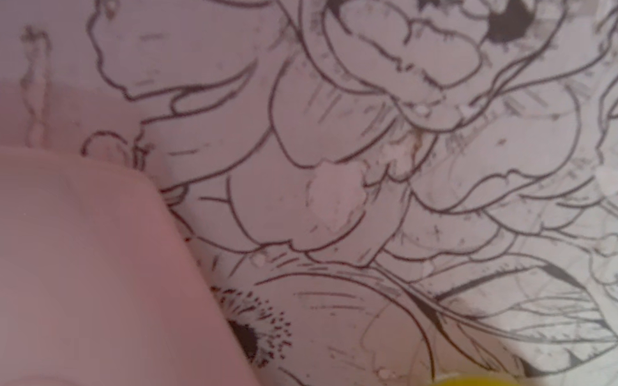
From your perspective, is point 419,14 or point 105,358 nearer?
point 419,14

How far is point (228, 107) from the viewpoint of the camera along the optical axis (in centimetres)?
8.4

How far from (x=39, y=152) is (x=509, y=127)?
0.280 ft

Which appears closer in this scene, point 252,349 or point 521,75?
point 521,75

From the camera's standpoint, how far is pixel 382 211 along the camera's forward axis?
3.30 inches

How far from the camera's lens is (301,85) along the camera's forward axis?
81 mm

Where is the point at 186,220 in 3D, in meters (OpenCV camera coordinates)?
(-0.022, 0.005, 0.091)

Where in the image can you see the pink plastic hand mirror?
(12, 344)

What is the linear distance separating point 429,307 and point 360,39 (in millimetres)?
52

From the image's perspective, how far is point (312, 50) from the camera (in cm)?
7.9

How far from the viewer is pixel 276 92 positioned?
0.270 ft

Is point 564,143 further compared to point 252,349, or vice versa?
point 252,349

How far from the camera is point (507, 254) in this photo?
0.082 meters

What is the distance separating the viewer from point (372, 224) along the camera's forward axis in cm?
8.5

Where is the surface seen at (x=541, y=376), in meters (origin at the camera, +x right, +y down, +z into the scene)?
(0.052, 0.039, 0.087)

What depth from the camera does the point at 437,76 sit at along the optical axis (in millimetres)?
77

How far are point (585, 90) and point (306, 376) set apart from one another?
0.080 m

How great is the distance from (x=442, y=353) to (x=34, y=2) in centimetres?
9.6
